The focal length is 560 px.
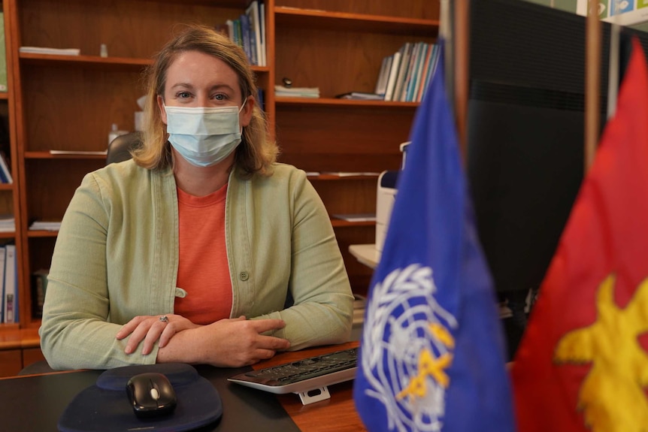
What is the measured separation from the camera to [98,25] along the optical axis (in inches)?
107

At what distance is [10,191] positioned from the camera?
2.72 metres

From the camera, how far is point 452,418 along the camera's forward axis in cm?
44

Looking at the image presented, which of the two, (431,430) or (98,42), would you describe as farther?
(98,42)

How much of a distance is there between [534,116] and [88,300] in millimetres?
1021

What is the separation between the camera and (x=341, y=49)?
10.2ft

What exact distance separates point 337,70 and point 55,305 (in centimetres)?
226

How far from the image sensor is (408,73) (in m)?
2.97

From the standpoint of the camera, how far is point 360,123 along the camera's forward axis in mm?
3189

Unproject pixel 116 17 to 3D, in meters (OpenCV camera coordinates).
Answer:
(-1.01, -0.96, 2.72)

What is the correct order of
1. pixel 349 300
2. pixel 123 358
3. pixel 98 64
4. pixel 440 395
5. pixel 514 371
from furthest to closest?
pixel 98 64
pixel 349 300
pixel 123 358
pixel 514 371
pixel 440 395

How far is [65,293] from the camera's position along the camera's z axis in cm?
121

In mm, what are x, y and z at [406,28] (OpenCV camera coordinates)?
(439, -1001, 2994)

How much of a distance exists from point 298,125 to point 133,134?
1.43 m

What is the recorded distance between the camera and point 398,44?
3191mm

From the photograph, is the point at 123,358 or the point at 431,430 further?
the point at 123,358

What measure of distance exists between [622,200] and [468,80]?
0.19m

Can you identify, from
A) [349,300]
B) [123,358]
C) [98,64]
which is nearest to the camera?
[123,358]

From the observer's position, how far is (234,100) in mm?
1491

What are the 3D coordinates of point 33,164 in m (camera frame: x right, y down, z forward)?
(-1.40, -0.25, 2.71)

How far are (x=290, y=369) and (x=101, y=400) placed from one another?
11.9 inches

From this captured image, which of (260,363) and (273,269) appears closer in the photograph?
(260,363)

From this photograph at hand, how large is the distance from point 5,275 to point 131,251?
150cm
